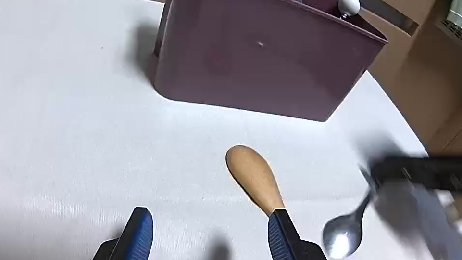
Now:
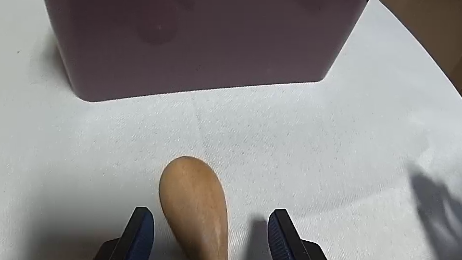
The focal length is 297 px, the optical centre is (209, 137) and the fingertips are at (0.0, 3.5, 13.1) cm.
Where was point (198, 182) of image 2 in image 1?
[253, 163]
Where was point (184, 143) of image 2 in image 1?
[237, 140]
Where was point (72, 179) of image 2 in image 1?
[158, 149]
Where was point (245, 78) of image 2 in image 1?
[276, 108]
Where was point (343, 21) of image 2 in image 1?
[346, 84]
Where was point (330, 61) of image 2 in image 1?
[333, 110]
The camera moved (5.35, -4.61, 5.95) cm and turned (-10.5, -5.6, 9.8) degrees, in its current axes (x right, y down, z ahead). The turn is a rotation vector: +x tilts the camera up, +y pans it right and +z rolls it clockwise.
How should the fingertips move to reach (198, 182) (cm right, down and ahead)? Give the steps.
In image 1: (253, 163)
Lens distortion: small
With the camera's turn undone = (253, 163) rotated by (10.5, 5.6, -9.8) degrees = (283, 98)
Parallax in x = 283 - 198 = 85 px
Pixels from centre = 283 - 209 = 74 px
Depth = (focal length * move right - pixels from centre * move ahead) / parallax = (297 * 5.35 - 74 * 5.95) / 85 = (1588.95 - 440.3) / 85 = 1148.65 / 85 = 13.5 cm
Right of the camera = (x - centre x) * depth / focal length = (198 - 209) * 13.5 / 297 = -0.5 cm
Down from the camera = (y - centre y) * depth / focal length = (182 - 137) * 13.5 / 297 = 2.0 cm
From the fingertips = (right, down, depth) - fingertips = (-0.5, 2.0, 13.5) - (0.0, 3.5, 13.1) = (-0.5, -1.5, 0.4) cm
Between the fingers? maybe
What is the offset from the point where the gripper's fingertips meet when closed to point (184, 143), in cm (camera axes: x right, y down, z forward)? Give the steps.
In image 1: (237, 140)
Lens distortion: small
With the camera's turn undone = (237, 140) rotated by (10.5, 5.6, -9.8) degrees = (263, 77)
Parallax in x = 263 - 184 = 79 px
Pixels from centre = 263 - 209 = 54 px
Depth = (focal length * move right - pixels from centre * move ahead) / parallax = (297 * 5.35 - 54 * 5.95) / 79 = (1588.95 - 321.3) / 79 = 1267.65 / 79 = 16.0 cm
Right of the camera = (x - centre x) * depth / focal length = (184 - 209) * 16.0 / 297 = -1.3 cm
Down from the camera = (y - centre y) * depth / focal length = (143 - 137) * 16.0 / 297 = 0.3 cm
From the fingertips = (right, down, depth) - fingertips = (-1.3, 0.3, 16.0) - (0.0, 3.5, 13.1) = (-1.3, -3.2, 2.9) cm
Between the fingers? no
